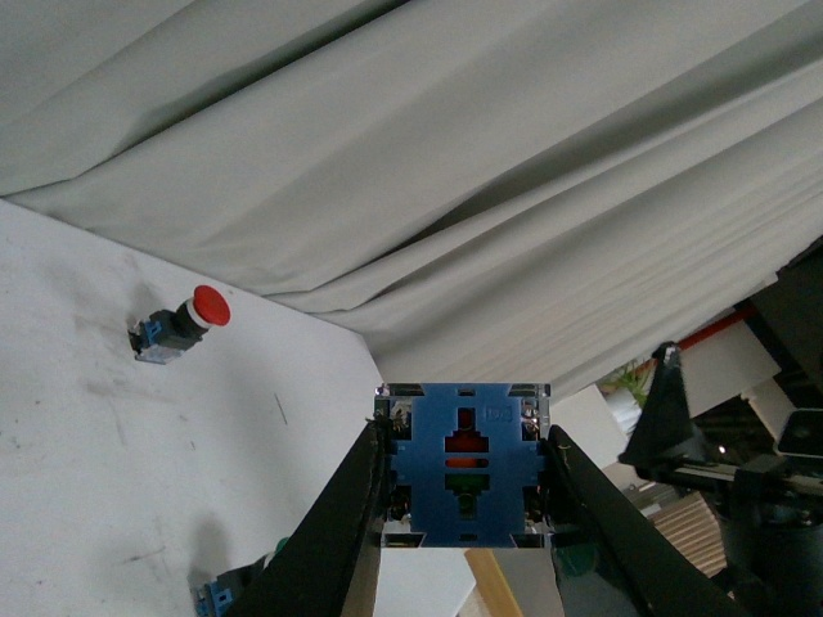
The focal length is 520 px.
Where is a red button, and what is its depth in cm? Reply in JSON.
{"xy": [210, 305], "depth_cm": 41.3}
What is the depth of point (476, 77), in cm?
43.6
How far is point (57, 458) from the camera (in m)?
0.311
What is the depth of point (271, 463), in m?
0.517
